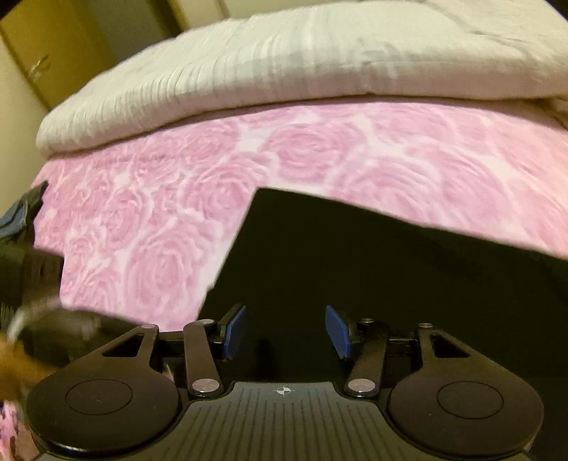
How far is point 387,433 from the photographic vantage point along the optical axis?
1.53 inches

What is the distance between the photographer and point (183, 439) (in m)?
0.04

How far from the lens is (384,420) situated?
1.69 inches

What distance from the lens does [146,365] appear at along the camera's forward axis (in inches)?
2.32

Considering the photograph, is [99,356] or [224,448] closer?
[224,448]

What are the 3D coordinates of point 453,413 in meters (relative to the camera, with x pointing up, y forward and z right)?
(-0.037, 0.039, 0.038)

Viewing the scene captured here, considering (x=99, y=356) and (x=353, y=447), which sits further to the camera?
(x=99, y=356)

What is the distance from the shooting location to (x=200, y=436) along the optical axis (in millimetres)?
39

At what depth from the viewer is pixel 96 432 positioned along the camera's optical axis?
0.107ft

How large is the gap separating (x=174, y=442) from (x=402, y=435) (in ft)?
0.14

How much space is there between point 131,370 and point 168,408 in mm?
18

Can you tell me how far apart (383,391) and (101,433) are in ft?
0.21

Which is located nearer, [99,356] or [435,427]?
[435,427]

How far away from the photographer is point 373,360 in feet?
0.22

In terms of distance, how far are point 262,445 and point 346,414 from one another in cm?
1.9

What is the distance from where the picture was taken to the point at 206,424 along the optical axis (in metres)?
0.04

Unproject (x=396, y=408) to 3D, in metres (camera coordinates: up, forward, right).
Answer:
(-0.036, 0.045, 0.025)

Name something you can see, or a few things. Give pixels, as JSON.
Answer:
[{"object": "garment", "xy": [355, 255]}, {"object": "quilt", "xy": [284, 64]}]
